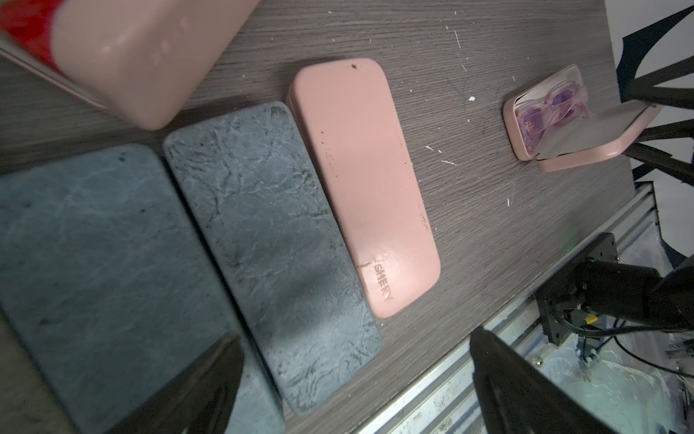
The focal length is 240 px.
The grey case at (239, 161): how far in front of the fingers, along the direction the hand points?

58 millimetres

In gripper coordinates, how is the pink case at (341, 104) offset from the fingertips?

left: 7 millimetres, up: 74 millimetres and forward: 100 millimetres

Looking at the gripper, is the grey case at (239, 161) off to its left or its right?

left

From what the wrist cam shows, up or down to be dead-on the grey case at (239, 161)?

up

